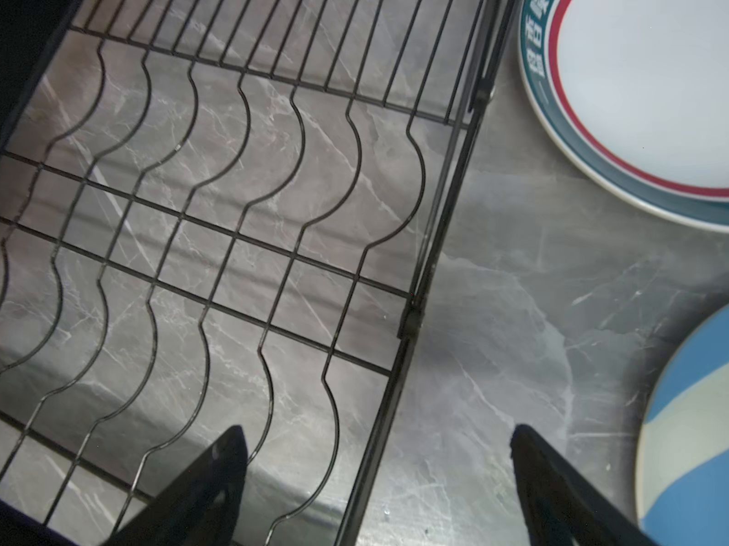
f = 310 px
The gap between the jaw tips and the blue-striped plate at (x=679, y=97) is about twenty-three centimetres.
